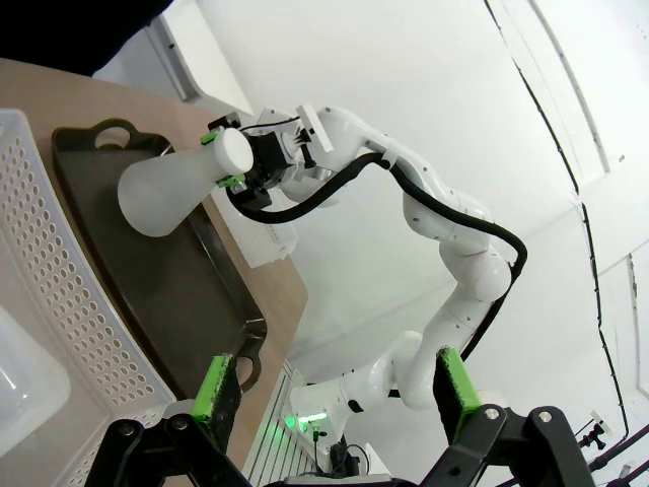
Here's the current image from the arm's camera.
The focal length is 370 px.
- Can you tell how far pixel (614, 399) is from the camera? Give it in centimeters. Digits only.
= 168.7
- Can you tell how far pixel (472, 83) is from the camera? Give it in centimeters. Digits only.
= 133.8
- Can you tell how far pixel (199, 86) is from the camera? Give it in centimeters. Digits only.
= 90.9
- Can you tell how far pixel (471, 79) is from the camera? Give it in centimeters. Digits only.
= 133.4
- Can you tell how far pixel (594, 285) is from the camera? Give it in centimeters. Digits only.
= 152.5
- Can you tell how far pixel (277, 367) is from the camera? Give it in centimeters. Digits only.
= 63.4
